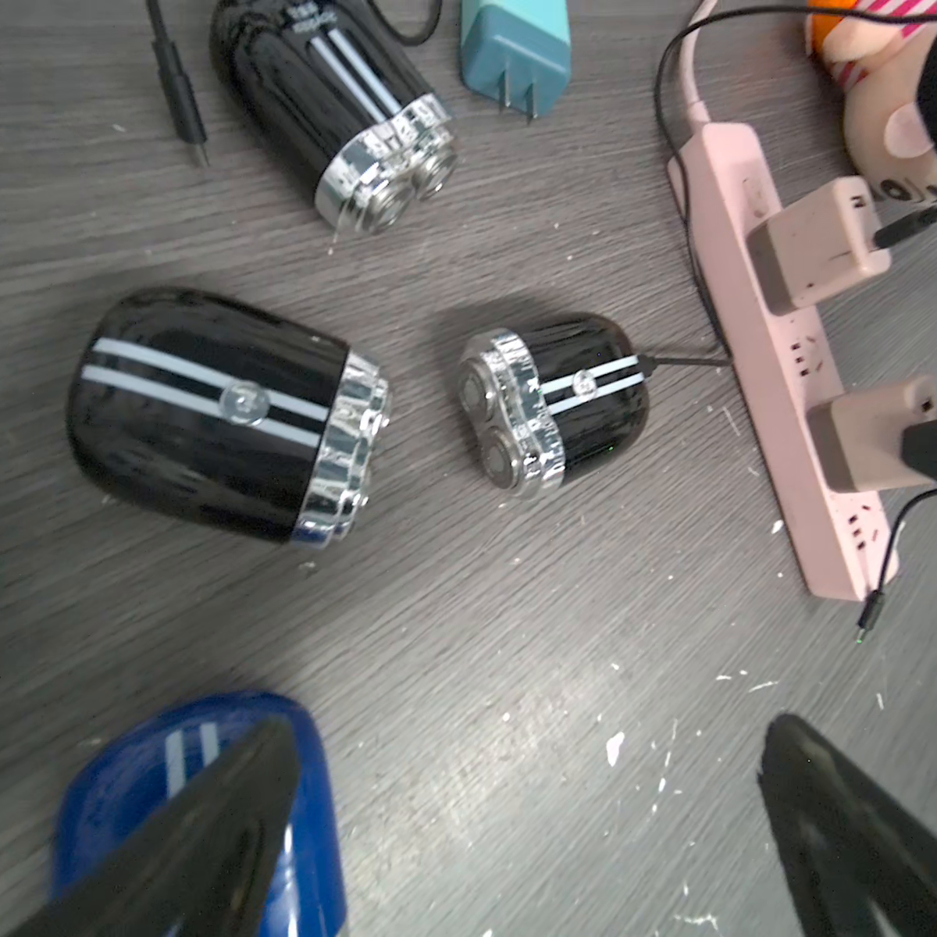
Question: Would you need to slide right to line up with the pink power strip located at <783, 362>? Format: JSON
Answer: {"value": true}

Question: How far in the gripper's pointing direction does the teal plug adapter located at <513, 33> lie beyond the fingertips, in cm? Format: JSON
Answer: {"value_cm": 18.4}

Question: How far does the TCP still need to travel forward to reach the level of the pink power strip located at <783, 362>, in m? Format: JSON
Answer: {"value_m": 0.179}

